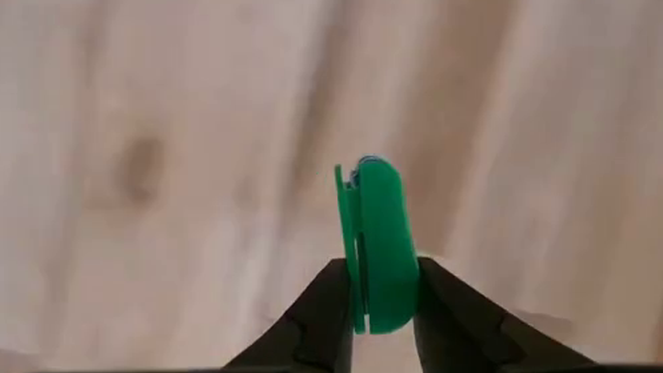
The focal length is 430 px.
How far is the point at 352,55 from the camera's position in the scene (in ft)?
0.66

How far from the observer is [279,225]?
210mm

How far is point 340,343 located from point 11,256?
8.01 inches

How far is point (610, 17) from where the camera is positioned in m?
0.21

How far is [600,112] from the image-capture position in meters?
0.21

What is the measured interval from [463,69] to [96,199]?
0.18 m

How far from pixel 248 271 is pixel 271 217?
0.095ft

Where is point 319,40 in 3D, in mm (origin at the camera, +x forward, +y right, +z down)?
(200, -5, -67)

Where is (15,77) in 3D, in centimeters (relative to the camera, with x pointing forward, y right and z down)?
(19.5, -14.0, -4.8)

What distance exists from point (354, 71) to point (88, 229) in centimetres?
14.5

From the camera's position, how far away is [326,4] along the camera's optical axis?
0.650 feet

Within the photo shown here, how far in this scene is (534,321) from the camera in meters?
0.22

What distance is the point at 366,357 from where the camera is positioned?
0.22 meters

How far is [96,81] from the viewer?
19.7cm

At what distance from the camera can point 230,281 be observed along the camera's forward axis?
0.695ft

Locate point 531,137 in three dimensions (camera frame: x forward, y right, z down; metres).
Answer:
(0.211, 0.099, -0.024)

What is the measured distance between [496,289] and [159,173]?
178mm

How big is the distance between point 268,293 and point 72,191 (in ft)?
0.34
